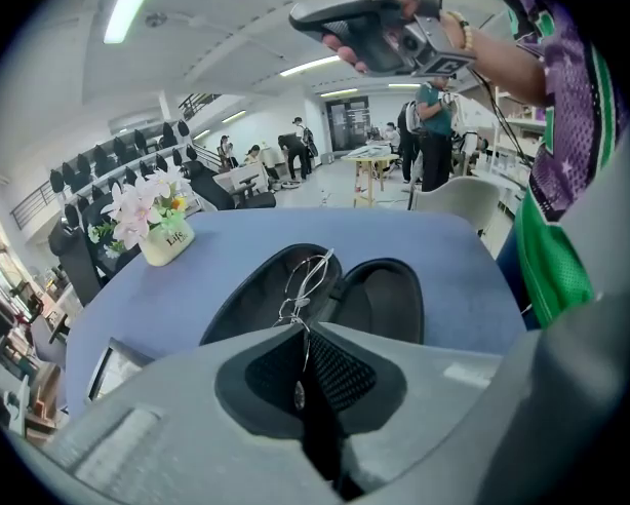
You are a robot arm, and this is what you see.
From where this photo was taken, how far away is pixel 316,116? Estimated at 433.2 cm.
From the viewpoint of this shot, is pixel 393,231 under 38 cm away? True or false? true
Which is further off, pixel 319,200 or pixel 425,258? I think pixel 319,200.
How far back from the lens is pixel 222,265? Estimated at 23.5 cm.
How far off is pixel 256,234 from whoever took this picture? Its depth is about 29.6 cm.
How far off is pixel 180,217 from whoever took this picture? Its depth is about 27.3 cm.
What's the spatial distance between pixel 319,200 and pixel 316,116? It comes to 423.7 cm.
